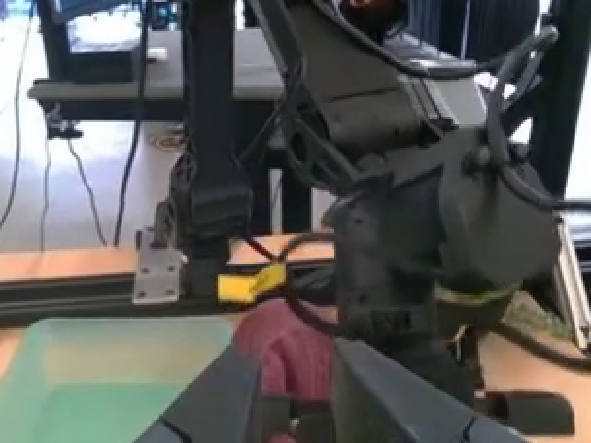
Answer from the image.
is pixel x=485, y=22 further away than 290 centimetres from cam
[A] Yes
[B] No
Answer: A
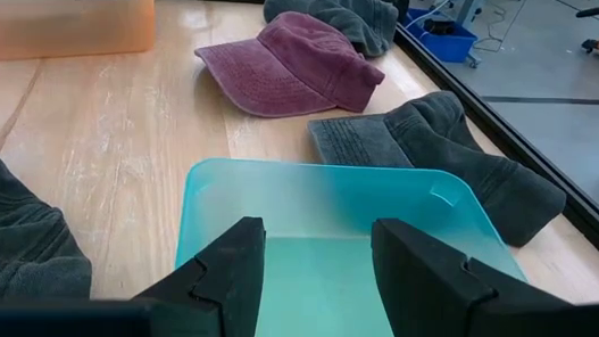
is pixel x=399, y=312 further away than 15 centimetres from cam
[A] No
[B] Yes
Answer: A
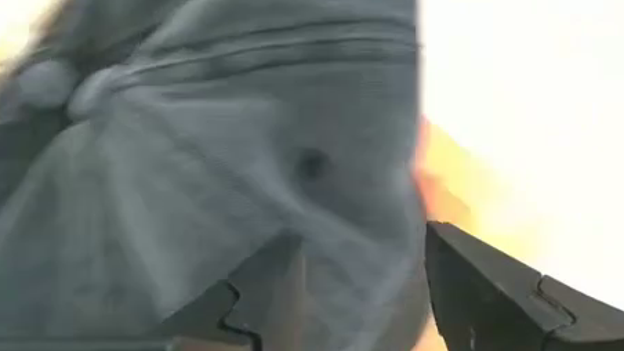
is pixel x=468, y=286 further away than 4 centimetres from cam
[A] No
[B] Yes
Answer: B
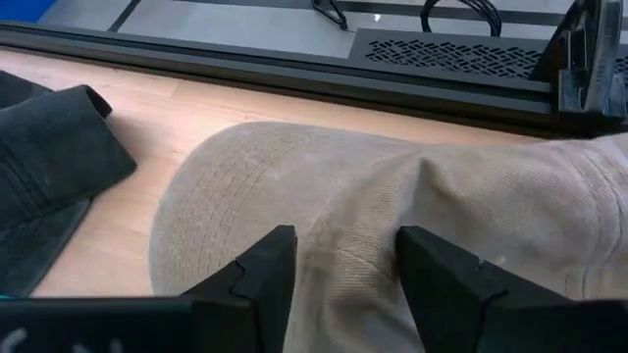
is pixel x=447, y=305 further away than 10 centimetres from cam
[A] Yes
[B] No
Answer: B
